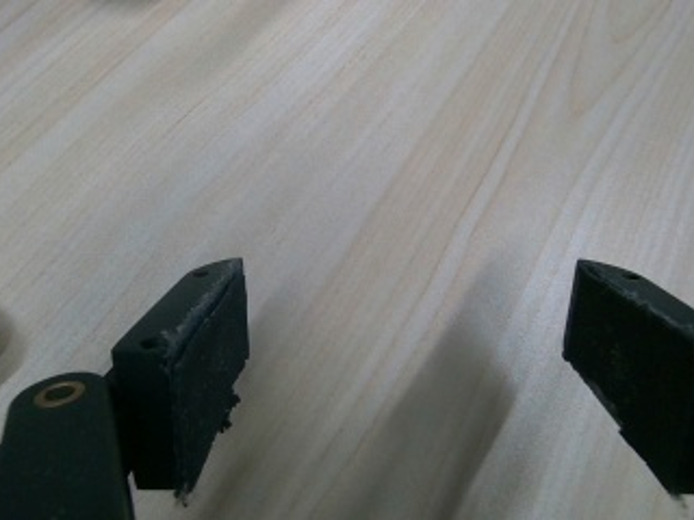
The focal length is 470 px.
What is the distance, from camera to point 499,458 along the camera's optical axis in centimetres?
11.0

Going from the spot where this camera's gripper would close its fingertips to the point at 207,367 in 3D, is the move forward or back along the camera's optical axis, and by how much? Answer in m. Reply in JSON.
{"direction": "back", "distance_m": 0.039}

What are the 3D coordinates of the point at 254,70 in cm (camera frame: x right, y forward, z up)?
(-2.7, 14.0, 5.6)

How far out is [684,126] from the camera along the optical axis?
0.15 meters

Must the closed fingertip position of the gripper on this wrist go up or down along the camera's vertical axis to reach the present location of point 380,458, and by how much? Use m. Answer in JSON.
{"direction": "down", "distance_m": 0.038}

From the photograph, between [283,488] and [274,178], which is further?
[274,178]

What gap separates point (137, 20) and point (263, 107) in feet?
0.15

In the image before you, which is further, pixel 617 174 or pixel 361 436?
pixel 617 174

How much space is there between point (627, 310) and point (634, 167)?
0.293 feet

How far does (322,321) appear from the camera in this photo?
0.383 ft

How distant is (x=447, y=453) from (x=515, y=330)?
36 mm

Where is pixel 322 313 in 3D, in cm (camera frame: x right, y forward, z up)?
(-0.6, 11.8, -1.3)

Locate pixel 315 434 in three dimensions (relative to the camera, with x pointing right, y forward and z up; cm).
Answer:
(-0.7, 10.8, -4.0)

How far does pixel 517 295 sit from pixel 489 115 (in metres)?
0.06

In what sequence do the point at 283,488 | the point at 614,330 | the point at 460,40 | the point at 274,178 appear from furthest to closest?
the point at 460,40
the point at 274,178
the point at 283,488
the point at 614,330

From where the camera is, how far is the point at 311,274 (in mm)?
121

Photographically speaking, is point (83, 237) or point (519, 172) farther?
point (519, 172)

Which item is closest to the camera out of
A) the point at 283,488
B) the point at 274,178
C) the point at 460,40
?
the point at 283,488

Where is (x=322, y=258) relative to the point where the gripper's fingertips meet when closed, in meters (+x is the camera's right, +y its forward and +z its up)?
(-0.021, 0.009, 0.008)

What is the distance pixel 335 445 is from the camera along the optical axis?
0.352 feet

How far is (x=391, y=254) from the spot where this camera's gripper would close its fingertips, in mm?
15

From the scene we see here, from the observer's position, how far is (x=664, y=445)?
68mm

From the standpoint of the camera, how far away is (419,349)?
117 millimetres

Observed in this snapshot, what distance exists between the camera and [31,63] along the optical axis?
13.2 centimetres

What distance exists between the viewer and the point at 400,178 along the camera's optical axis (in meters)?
0.13

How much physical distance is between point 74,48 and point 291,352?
10.6 cm
